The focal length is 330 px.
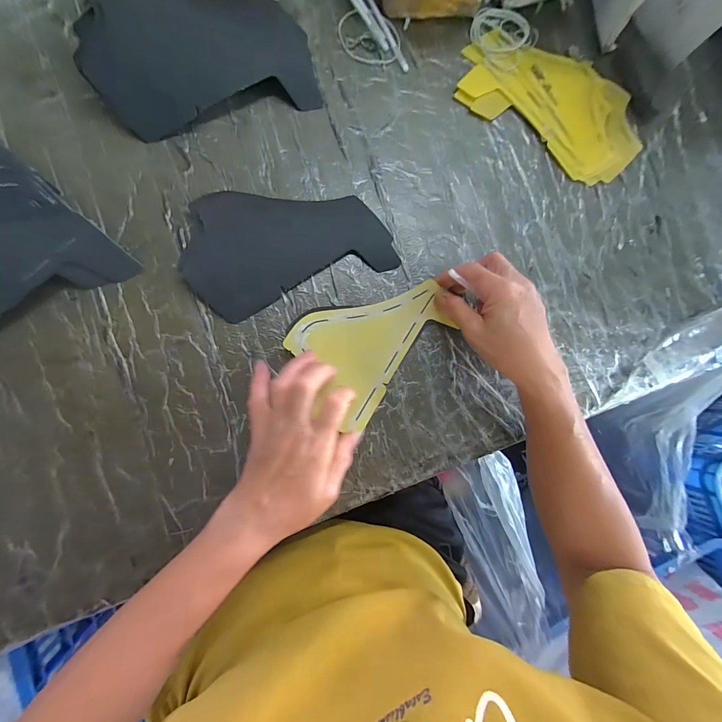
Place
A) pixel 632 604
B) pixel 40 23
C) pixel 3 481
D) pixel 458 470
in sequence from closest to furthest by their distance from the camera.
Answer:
pixel 632 604 < pixel 3 481 < pixel 40 23 < pixel 458 470

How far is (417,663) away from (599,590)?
0.511 feet

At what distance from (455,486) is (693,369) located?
1.450ft

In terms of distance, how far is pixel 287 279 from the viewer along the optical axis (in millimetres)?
326

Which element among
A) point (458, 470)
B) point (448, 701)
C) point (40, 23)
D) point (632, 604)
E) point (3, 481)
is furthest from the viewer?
point (458, 470)

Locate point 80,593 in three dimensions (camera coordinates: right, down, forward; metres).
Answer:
(-0.230, 0.190, 0.274)

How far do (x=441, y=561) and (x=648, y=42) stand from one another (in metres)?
0.640

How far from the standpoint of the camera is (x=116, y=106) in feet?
0.987

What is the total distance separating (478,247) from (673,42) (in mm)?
324

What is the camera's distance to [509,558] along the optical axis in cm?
55.1

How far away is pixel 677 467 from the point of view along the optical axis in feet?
1.960

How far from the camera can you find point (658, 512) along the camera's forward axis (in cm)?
61.3

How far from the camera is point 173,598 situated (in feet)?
0.773

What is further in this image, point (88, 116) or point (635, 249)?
point (635, 249)

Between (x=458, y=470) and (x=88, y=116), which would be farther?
(x=458, y=470)

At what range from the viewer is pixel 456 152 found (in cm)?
36.4

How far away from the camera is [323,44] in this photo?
0.347 metres

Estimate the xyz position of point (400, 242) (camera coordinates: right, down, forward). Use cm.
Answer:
(4.1, -12.3, 34.8)

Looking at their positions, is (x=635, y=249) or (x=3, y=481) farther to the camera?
(x=635, y=249)

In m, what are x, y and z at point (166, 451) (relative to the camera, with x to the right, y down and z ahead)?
(-0.174, 0.081, 0.299)

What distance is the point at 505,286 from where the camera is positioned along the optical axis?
0.918ft

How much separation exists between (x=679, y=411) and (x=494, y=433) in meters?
0.460

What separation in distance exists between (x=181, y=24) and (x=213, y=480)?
0.410 meters
